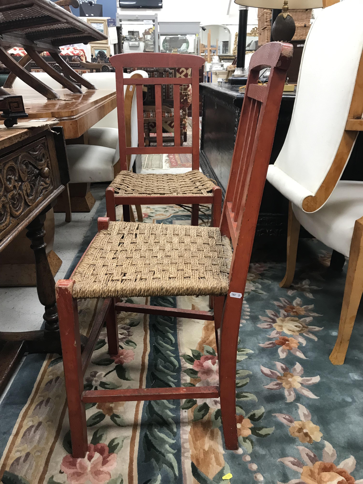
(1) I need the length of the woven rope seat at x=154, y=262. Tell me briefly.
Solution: I'd put the woven rope seat at x=154, y=262 at 16 in.
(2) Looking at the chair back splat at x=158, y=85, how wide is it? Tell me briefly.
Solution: Just about 17 in.
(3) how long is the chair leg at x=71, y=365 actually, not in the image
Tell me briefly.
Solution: around 17 in
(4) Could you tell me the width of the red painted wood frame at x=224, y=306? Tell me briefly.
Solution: I'd say 16 in.
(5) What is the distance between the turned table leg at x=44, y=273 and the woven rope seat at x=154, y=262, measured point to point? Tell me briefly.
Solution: About 18 in.
